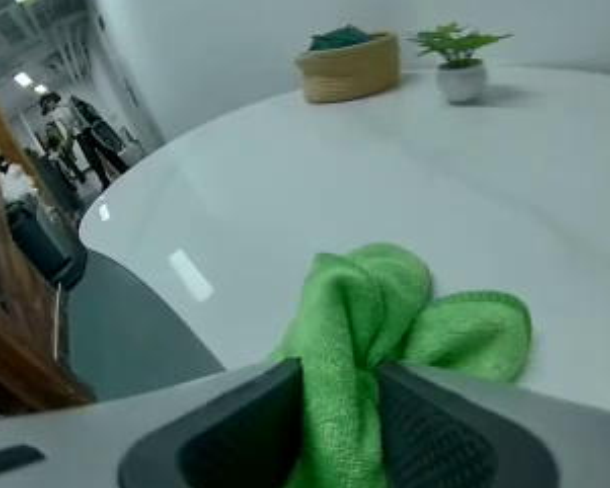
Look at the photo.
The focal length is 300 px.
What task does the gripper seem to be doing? It seems to be handling a cloth on a table, perhaps to wipe the surface or put the cloth away.
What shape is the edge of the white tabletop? The tabletop has a rounded, curved edge.
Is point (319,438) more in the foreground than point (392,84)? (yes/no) yes
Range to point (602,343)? 91 mm
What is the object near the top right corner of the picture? A small potted plant
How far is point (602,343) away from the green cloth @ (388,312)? 94 mm
